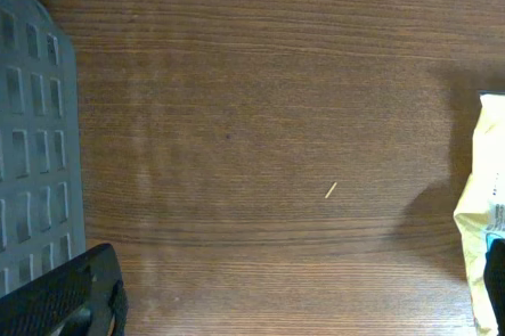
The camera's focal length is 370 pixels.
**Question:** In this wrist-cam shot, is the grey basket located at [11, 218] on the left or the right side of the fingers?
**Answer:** Looks like left.

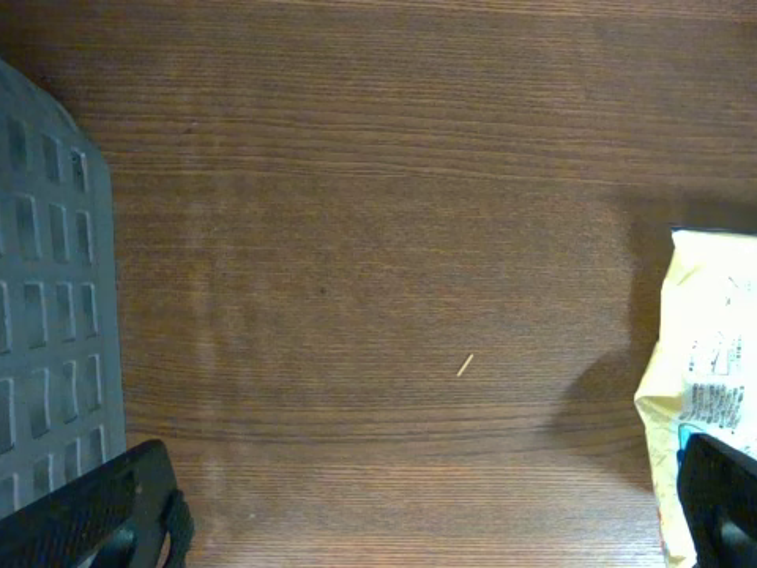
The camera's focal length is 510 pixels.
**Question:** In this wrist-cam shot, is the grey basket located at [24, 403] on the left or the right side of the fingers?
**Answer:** Looks like left.

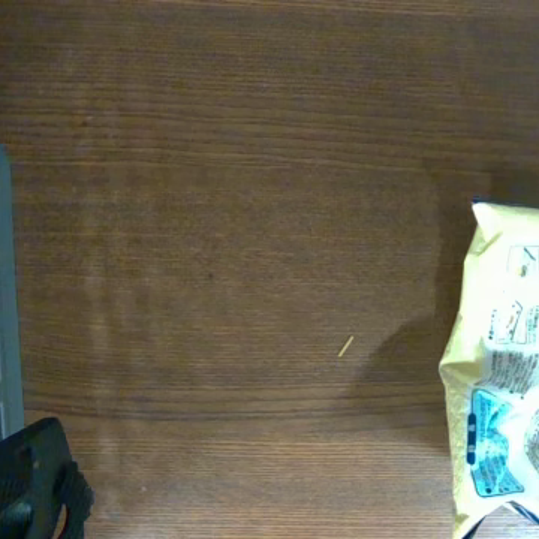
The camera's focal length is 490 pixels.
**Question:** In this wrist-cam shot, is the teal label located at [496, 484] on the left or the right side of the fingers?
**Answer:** Looks like right.

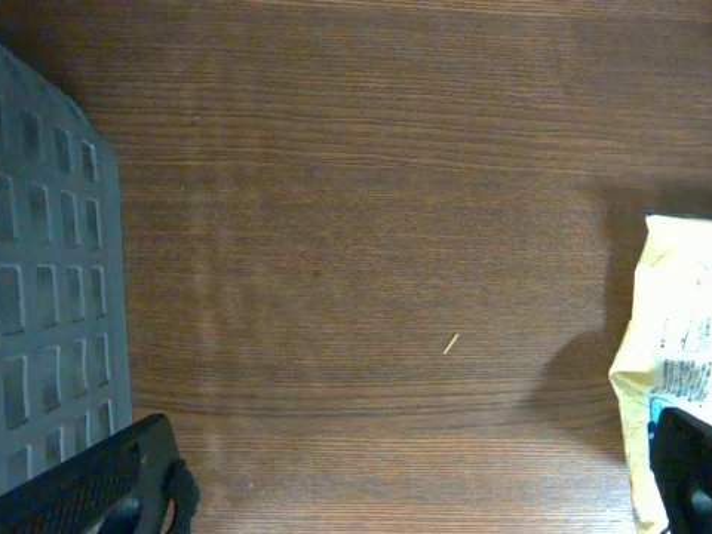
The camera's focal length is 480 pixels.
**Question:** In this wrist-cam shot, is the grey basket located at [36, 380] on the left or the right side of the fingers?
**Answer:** Looks like left.

